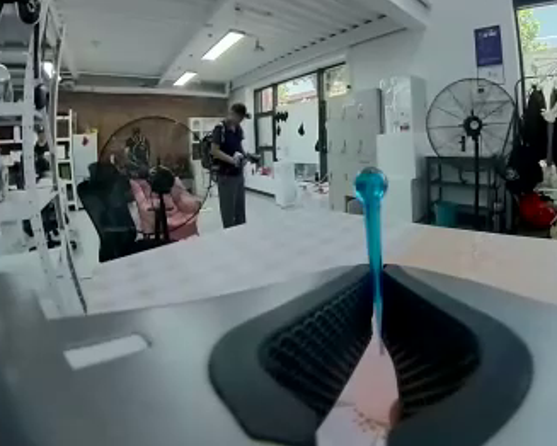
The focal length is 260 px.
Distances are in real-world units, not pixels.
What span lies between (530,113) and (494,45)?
0.857 m

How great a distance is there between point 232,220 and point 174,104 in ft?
12.902

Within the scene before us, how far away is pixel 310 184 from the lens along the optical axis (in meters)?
4.183

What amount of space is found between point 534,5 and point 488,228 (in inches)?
98.97

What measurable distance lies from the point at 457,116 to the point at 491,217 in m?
1.106

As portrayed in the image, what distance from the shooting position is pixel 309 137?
15.122ft

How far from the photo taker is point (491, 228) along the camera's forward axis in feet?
6.042

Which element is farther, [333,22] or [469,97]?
[333,22]

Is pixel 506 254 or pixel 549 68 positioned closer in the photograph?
pixel 506 254

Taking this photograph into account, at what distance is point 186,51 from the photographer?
360.4 cm

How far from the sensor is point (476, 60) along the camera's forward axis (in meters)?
1.668

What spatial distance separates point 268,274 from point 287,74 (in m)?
4.982

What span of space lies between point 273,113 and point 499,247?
5405mm

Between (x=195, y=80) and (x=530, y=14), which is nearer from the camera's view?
(x=530, y=14)

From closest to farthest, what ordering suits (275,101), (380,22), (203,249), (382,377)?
1. (382,377)
2. (203,249)
3. (380,22)
4. (275,101)

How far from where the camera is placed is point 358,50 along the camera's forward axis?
295.3 centimetres

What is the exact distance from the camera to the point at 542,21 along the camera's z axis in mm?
1040

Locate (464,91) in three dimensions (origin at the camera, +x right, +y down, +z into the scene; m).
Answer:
(1.760, -1.241, 1.789)

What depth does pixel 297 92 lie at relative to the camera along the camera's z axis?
4573 millimetres

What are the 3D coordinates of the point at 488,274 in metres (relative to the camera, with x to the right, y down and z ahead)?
(0.321, 0.110, 0.332)

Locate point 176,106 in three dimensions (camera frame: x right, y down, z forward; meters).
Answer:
(-2.449, -2.422, 5.630)

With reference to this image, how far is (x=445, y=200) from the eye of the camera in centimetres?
248.2

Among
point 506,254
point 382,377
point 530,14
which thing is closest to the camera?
point 382,377
